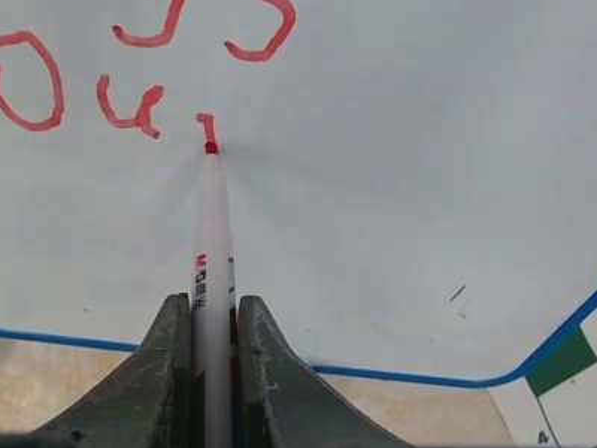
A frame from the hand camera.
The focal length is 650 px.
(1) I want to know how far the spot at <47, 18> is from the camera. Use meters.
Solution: 0.148
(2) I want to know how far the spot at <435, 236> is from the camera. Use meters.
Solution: 0.214
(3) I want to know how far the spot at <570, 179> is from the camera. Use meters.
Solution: 0.196
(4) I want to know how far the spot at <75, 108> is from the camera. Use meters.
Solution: 0.169
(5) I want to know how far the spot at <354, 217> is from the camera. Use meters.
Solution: 0.206
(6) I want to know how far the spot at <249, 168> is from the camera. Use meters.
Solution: 0.188
